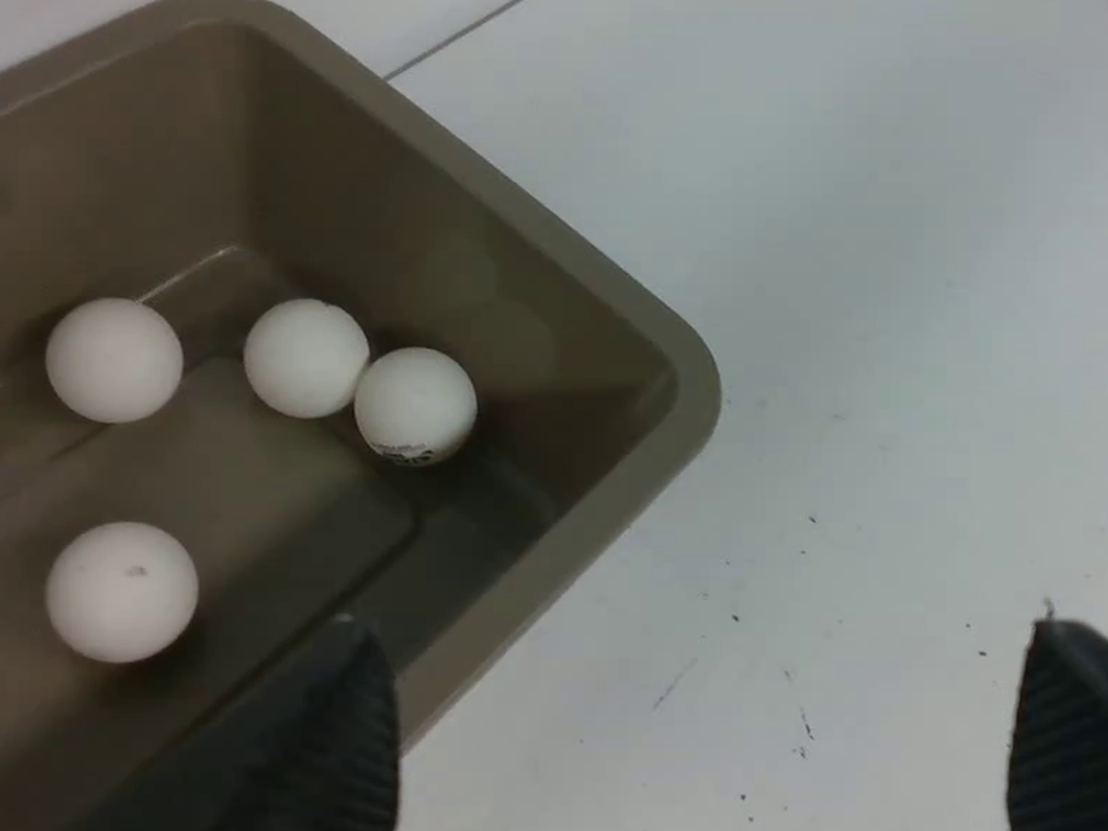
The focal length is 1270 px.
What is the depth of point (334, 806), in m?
0.10
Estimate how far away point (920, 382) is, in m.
0.52
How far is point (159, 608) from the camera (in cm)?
36.7
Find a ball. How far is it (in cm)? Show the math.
Location: (125, 571)
Opposite edges: (121, 523), (121, 661)
Span in the image = 661 − 523 = 138 px
Real span ≈ 3.9 cm
Distance from the camera = focal length × real span ÷ span in the image = 1270 × 3.9 ÷ 138 = 35.9 cm
